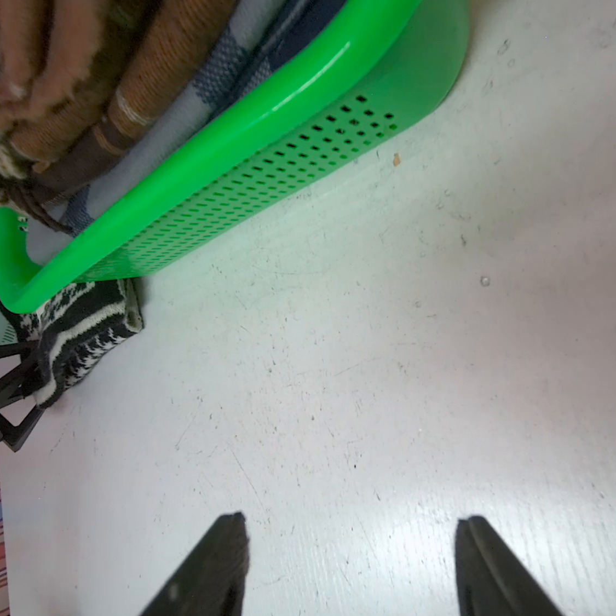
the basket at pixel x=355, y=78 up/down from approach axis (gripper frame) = up: 10.0 centimetres
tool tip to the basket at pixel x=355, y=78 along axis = 6.0 centimetres
